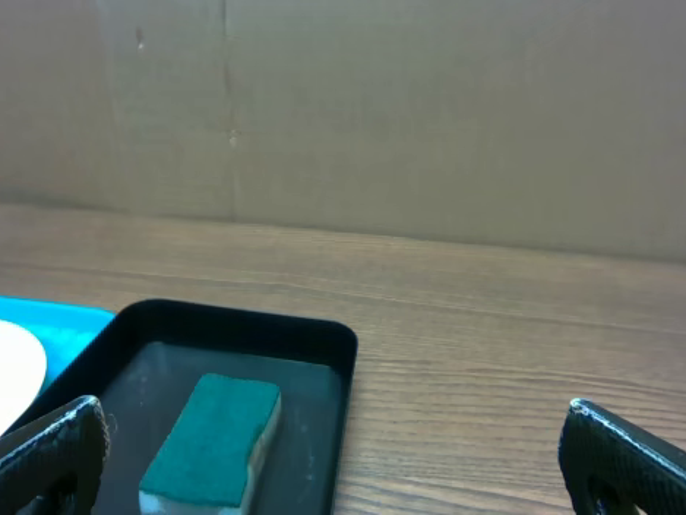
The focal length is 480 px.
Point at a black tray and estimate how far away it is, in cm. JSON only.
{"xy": [170, 341], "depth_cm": 39.4}
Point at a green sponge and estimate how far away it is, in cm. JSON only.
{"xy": [199, 479], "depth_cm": 25.2}
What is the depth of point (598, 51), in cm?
48.7
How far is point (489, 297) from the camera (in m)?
0.498
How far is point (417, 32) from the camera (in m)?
0.500
